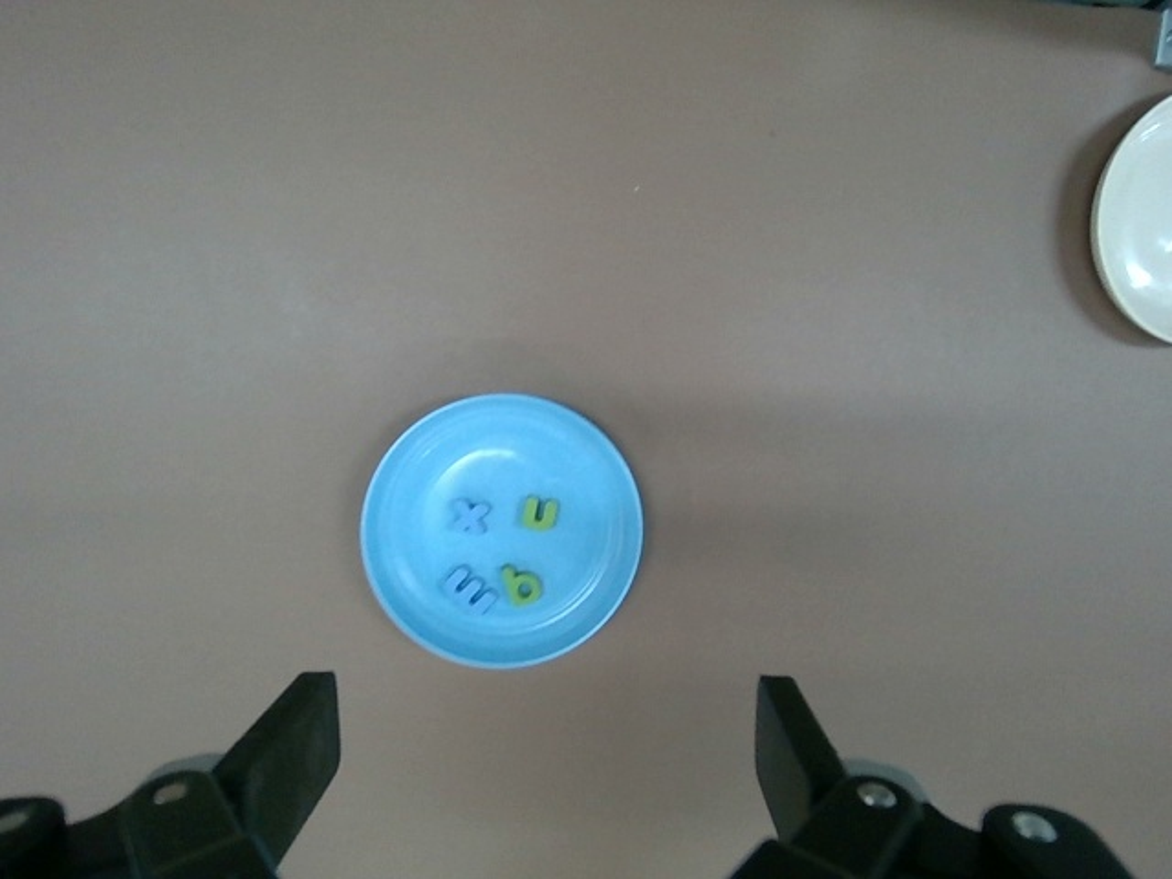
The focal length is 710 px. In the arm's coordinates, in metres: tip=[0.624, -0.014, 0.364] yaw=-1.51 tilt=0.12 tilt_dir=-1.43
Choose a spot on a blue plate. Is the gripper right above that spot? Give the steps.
Blue plate: pixel (506, 431)
Going straight down, the gripper lands at: (520, 494)
Error right in the picture ≈ -0.009 m
Error up in the picture ≈ 0.047 m
Picture right, in the arm's axes = (cos(yaw), sin(yaw)) = (cos(-1.51), sin(-1.51)) = (0.061, -0.998)
Picture up, in the arm's axes = (-sin(yaw), cos(yaw)) = (0.998, 0.061)
Move = error right * picture right + error up * picture up = -0.009 * (0.061, -0.998) + 0.047 * (0.998, 0.061) = (0.046, 0.012) m
Goal = tip + move = (0.624, -0.014) + (0.046, 0.012) = (0.670, -0.002) m
Length of the move = sqrt(0.046^2 + 0.012^2) = 0.048 m
Lined up (within 0.02 m)? 0.048 >= 0.02, so no
